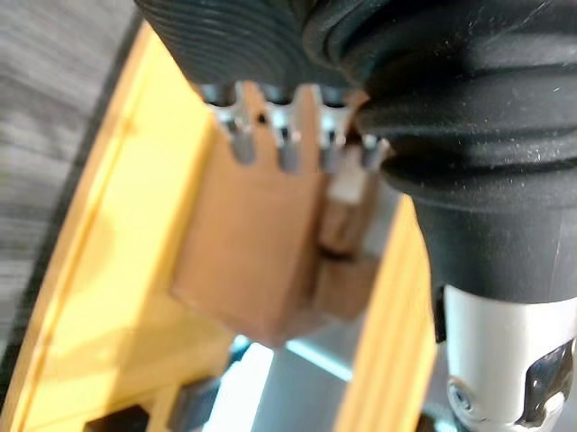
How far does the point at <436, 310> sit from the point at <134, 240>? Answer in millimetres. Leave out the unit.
521
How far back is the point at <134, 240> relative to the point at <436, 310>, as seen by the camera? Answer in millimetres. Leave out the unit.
403
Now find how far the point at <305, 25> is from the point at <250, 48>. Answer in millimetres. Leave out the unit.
22
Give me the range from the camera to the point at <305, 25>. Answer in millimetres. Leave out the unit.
67
